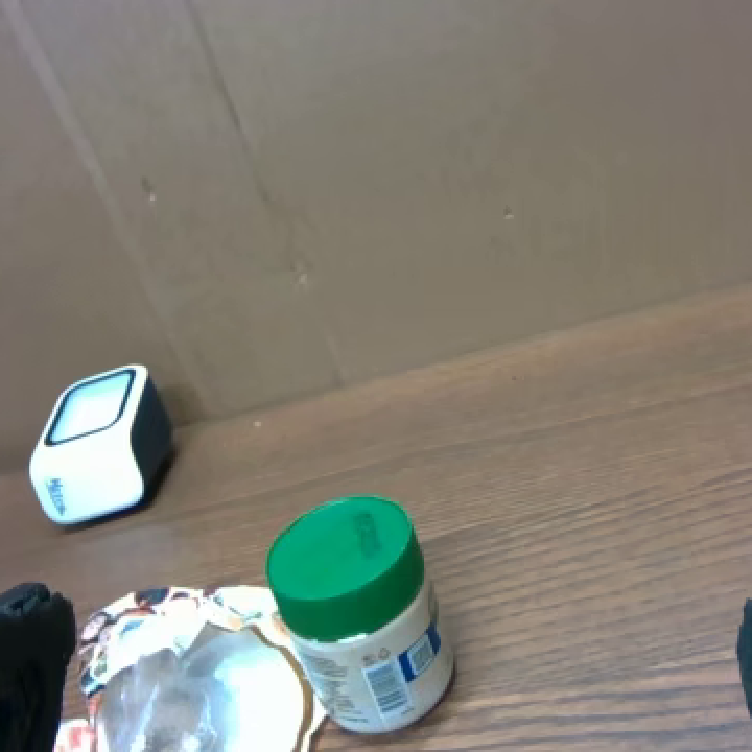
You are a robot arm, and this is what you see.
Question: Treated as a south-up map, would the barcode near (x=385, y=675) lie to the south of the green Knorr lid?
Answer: no

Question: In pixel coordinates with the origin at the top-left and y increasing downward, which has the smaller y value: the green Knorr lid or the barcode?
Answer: the green Knorr lid

